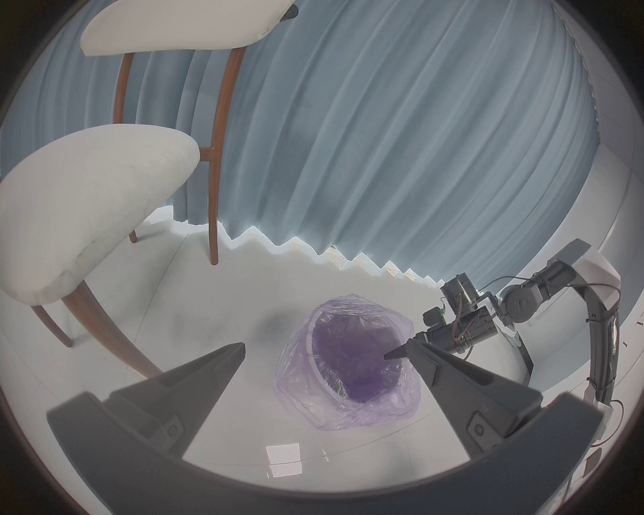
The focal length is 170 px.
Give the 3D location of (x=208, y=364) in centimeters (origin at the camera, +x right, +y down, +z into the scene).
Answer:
(-4.9, 4.7, 6.0)

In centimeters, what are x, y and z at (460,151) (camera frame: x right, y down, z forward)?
(59.3, -45.1, 54.4)

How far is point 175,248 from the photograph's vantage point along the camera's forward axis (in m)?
0.533

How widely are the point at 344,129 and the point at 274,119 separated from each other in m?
0.247

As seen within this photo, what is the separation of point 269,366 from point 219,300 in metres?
0.251

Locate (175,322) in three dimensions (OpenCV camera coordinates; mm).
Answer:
(-406, 183, 381)

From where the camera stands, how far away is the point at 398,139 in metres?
0.558

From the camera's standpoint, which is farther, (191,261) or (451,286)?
(191,261)

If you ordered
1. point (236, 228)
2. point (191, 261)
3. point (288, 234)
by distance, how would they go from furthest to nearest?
point (288, 234), point (236, 228), point (191, 261)

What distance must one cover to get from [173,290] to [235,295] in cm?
20.2

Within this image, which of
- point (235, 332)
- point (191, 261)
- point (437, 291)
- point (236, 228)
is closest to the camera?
point (235, 332)

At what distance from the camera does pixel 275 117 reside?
447 millimetres

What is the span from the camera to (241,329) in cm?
46.4

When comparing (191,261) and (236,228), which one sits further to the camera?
(236,228)

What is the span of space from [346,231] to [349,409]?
72.4 cm

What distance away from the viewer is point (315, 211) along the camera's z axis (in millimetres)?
743

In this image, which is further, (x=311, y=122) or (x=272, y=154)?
(x=272, y=154)

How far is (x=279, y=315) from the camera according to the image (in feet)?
1.814

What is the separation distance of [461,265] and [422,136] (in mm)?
1040

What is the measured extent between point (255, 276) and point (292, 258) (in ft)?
0.665

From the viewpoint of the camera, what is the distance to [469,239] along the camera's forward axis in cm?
91.7

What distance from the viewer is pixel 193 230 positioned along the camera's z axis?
624mm

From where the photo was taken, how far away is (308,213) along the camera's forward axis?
2.503 ft
